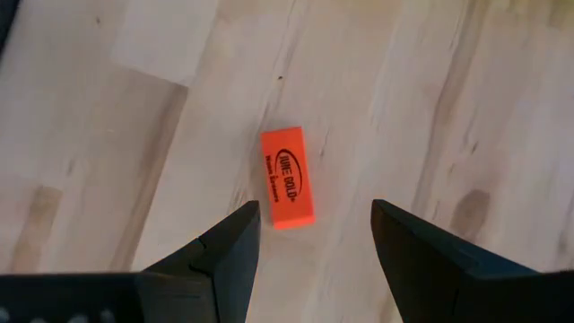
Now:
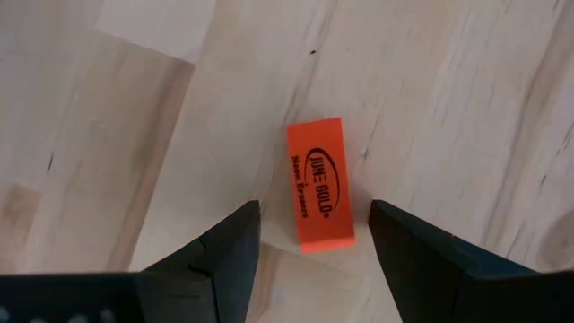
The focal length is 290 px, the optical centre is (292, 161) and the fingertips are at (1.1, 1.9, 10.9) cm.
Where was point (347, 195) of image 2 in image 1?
[308, 184]
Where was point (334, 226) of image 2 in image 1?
[299, 208]
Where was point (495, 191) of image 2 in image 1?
[418, 178]
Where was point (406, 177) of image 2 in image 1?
[353, 169]
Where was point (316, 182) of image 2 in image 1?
[284, 175]
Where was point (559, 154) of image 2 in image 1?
[461, 151]
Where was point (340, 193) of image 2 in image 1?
[302, 182]
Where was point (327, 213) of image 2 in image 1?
[293, 198]
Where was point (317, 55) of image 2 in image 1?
[283, 79]
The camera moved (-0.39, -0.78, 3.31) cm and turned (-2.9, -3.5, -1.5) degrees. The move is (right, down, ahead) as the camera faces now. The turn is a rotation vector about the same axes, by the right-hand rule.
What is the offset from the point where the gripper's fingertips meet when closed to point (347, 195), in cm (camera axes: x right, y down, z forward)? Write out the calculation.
Same point in image 1: (308, 184)
Lens distortion: small
Corrected for the turn = (308, 184) rotated by (2.9, 3.5, 1.5) degrees = (325, 170)
Parallax in y = 170 - 195 = -25 px
Pixels from centre = 170 - 161 = 9 px
Depth = (focal length * move down - pixels from centre * move ahead) / parallax = (290 * (-0.78) - 9 * 3.31) / (-25) = (-226.2 - 29.79) / (-25) = -255.99 / (-25) = 10.2 cm
Right of the camera = (x - centre x) * depth / focal length = (347 - 292) * 10.2 / 290 = 1.9 cm
Down from the camera = (y - centre y) * depth / focal length = (195 - 161) * 10.2 / 290 = 1.2 cm
From the fingertips = (right, down, depth) - fingertips = (1.9, 1.2, 10.2) - (1.1, 1.9, 10.9) = (0.8, -0.7, -0.7) cm
If I closed now, would that point be between the fingertips? yes
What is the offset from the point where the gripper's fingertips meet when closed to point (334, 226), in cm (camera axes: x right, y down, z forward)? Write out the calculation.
Same point in image 1: (299, 208)
Lens distortion: small
Corrected for the turn = (299, 208) rotated by (2.9, 3.5, 1.5) degrees = (316, 194)
Parallax in y = 194 - 226 = -32 px
Pixels from centre = 194 - 161 = 33 px
Depth = (focal length * move down - pixels from centre * move ahead) / parallax = (290 * (-0.78) - 33 * 3.31) / (-32) = (-226.2 - 109.23) / (-32) = -335.43 / (-32) = 10.5 cm
Right of the camera = (x - centre x) * depth / focal length = (334 - 292) * 10.5 / 290 = 1.5 cm
Down from the camera = (y - centre y) * depth / focal length = (226 - 161) * 10.5 / 290 = 2.4 cm
From the fingertips = (right, down, depth) - fingertips = (1.5, 2.4, 10.5) - (1.1, 1.9, 10.9) = (0.4, 0.5, -0.4) cm
If I closed now, would that point be between the fingertips? yes
